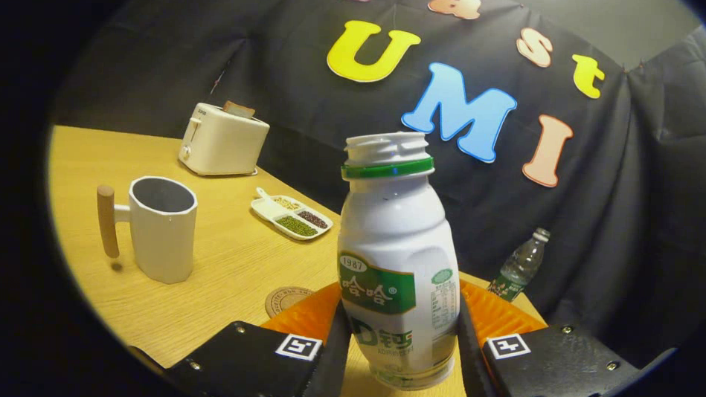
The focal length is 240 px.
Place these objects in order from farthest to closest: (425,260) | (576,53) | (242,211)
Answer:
(576,53) > (242,211) > (425,260)

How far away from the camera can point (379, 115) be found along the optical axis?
0.845 m

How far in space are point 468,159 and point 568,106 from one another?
1.828 ft

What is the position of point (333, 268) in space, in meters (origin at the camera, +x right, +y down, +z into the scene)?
(-0.036, 0.134, 0.395)

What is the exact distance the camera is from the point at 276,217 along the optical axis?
19.24 inches

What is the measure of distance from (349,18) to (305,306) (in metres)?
1.265

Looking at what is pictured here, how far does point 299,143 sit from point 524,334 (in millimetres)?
963

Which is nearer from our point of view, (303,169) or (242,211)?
(242,211)

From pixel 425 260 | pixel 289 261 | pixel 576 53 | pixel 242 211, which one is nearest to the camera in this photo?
pixel 425 260

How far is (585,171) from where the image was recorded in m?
0.628

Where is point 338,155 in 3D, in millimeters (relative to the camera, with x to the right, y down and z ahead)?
(-59, -183, 895)

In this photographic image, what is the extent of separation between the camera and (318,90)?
2.951 ft

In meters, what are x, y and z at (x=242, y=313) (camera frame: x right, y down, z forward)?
(-0.127, 0.140, 0.216)

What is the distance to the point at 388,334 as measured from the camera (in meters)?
0.092

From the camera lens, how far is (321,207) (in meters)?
0.710

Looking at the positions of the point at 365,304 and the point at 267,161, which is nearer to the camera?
the point at 365,304

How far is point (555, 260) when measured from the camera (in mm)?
666

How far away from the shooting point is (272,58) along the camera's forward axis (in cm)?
94.9

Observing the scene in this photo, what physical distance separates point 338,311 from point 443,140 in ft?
2.671

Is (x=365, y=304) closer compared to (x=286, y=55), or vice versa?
(x=365, y=304)

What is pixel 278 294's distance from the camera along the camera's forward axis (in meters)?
0.272

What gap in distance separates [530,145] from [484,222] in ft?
1.259

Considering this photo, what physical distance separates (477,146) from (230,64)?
1.319 meters
